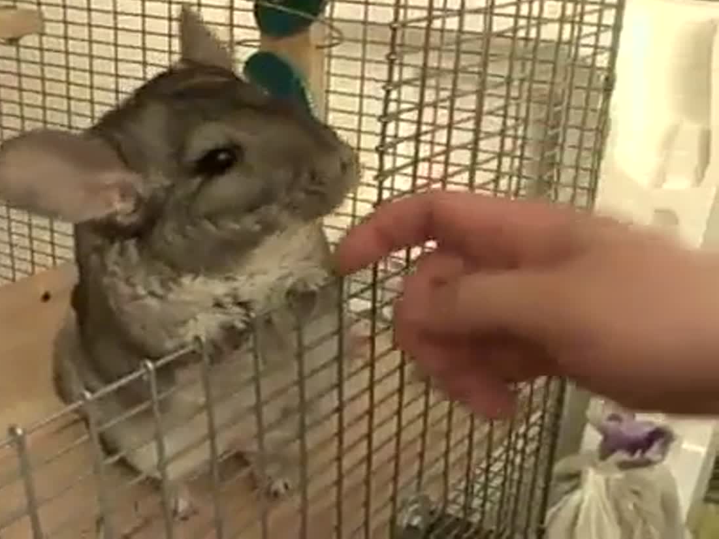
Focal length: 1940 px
Q1. Where along the depth axis is the chinchilla, counting from the camera?
A1. approximately 32.3 in

Q2. What is the distance between the camera and the point at (257,198)?
A2. approximately 31.8 in

Q3. how far away is the point at (450,257) from the camera in this shot
A3. approximately 25.1 in

Q4. What is the distance between the camera and the point at (314,169)?
A4. approximately 31.7 in

Q5. How much distance separates the camera from the point at (475,453)?
A5. approximately 35.6 in

Q6. What is the true 3D distance from the chinchilla at (192,265) to the point at (475,453)?
A6. approximately 7.0 in

Q7. How far are the point at (257,198) and the point at (450,257) from each other?
A7. approximately 7.3 in

